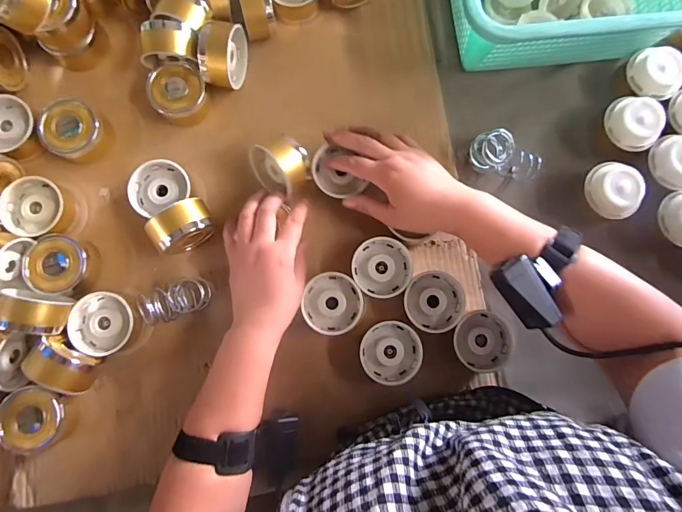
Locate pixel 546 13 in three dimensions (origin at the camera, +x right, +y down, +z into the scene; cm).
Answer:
(25.1, -29.6, 47.7)

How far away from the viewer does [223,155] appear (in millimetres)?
483

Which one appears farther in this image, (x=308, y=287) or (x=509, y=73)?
(x=509, y=73)

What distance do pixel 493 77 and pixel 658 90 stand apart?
0.596ft

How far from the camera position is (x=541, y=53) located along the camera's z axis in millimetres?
444

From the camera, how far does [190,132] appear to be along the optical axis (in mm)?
482

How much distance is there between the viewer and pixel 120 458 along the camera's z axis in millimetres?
447

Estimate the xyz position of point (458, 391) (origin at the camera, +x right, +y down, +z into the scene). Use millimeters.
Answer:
(134, 155, 447)

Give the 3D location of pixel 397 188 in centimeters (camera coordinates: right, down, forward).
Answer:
(5.9, -7.0, 40.6)

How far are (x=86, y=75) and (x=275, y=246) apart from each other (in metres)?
0.33

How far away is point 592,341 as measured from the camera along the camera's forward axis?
0.35m

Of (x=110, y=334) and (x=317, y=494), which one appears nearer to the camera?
(x=317, y=494)

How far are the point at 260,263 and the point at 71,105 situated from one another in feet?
0.94

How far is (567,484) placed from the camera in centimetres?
22.7

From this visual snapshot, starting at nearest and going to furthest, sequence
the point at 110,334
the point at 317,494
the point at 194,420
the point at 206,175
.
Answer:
the point at 317,494 → the point at 194,420 → the point at 110,334 → the point at 206,175

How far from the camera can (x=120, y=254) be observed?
0.46 m

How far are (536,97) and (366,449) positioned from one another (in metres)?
0.47

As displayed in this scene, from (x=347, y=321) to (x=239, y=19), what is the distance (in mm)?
363

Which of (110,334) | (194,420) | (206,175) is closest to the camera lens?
(194,420)

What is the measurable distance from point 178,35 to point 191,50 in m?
0.02

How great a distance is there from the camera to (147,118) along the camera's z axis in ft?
1.58

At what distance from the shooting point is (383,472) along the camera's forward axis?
0.875 ft
